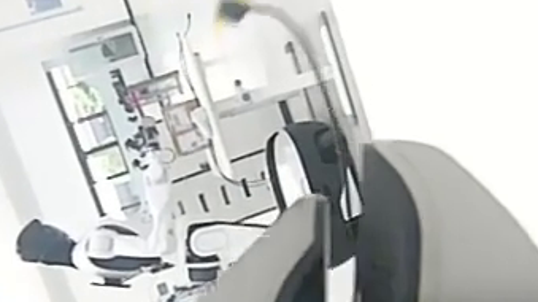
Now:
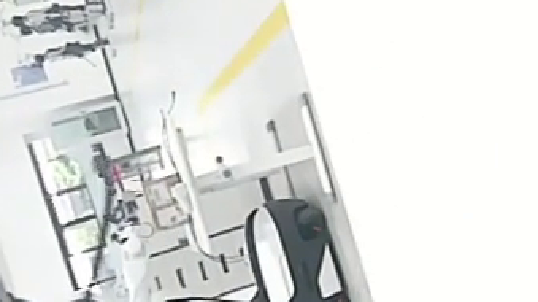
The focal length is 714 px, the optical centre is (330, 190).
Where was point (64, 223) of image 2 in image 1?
[86, 150]
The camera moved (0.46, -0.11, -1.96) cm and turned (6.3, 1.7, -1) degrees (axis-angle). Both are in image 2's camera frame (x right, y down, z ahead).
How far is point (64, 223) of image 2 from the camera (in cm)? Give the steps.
Match in image 1: (86, 150)
Lens distortion: small
Without the rotation = (86, 150) rotated by (-6.3, -1.7, 1) degrees = (62, 224)
Disparity in x = 62 − 64 = -2 px, too small to triangulate
Depth ≈ 676.3 cm
